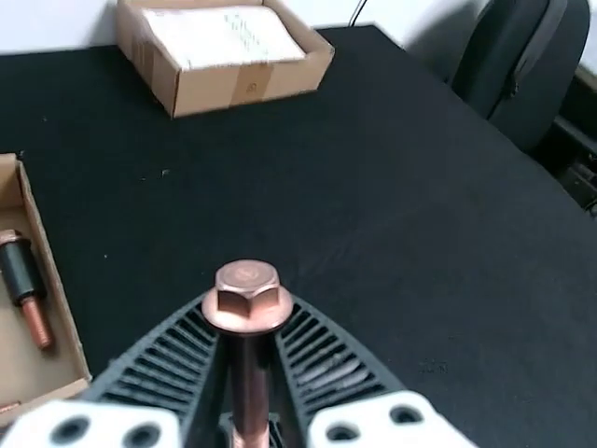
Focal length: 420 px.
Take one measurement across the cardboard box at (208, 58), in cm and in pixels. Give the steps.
Physical span: about 21.0 cm
Opposite edges: (128, 58), (331, 58)
Span in pixels = 331 - 128 = 203 px
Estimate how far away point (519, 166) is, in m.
0.532
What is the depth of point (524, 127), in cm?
84.6
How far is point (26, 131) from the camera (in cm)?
33.3
